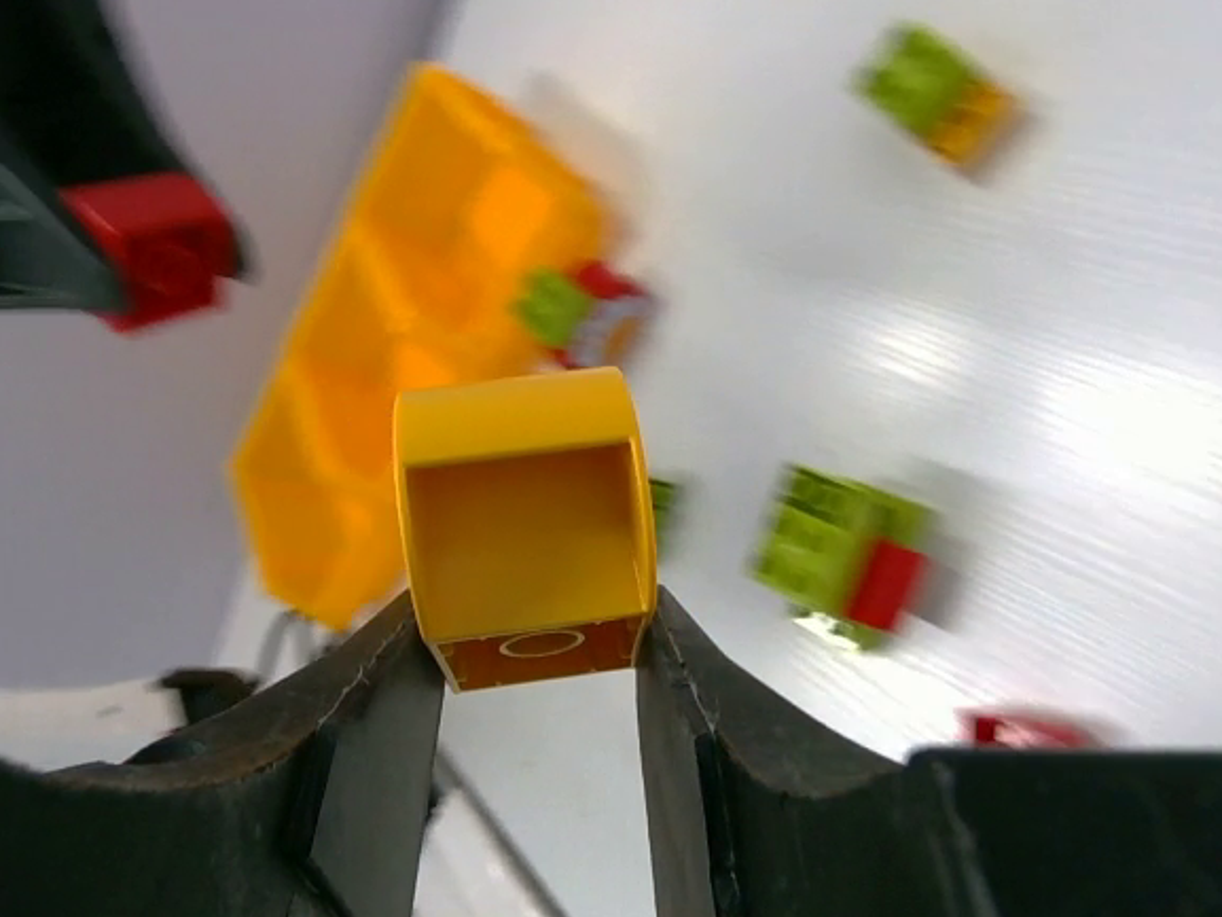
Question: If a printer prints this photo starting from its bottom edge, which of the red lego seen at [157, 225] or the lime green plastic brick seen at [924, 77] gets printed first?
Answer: The red lego

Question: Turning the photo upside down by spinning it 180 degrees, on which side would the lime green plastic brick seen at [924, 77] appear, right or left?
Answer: Left

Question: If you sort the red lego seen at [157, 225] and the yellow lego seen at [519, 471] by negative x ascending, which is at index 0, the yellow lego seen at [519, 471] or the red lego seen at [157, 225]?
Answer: The yellow lego

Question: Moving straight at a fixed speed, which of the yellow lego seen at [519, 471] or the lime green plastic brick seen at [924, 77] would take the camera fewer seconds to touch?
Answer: The yellow lego

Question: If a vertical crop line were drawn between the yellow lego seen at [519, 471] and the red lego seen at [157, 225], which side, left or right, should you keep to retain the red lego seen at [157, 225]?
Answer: Left

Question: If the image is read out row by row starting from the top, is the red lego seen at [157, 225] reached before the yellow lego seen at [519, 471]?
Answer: Yes

